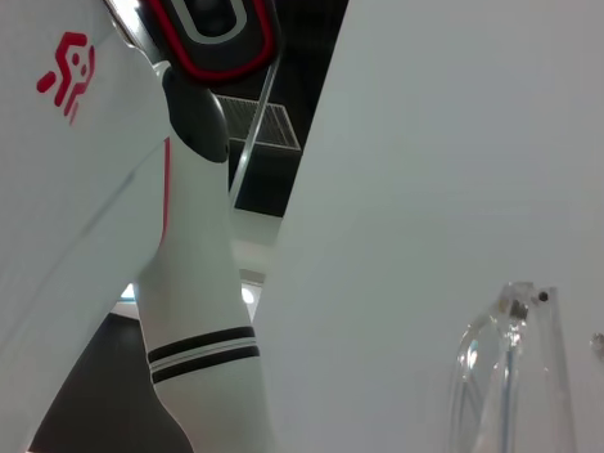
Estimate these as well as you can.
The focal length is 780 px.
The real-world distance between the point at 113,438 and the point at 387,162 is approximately 417.6 centimetres.
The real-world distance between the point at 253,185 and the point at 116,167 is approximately 352.3 centimetres.
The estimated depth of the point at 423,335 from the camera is 79.8 centimetres.
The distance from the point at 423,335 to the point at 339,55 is 34.7 centimetres.
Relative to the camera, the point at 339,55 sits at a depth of 92.6 centimetres.
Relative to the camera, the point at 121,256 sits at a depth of 37.2 centimetres.
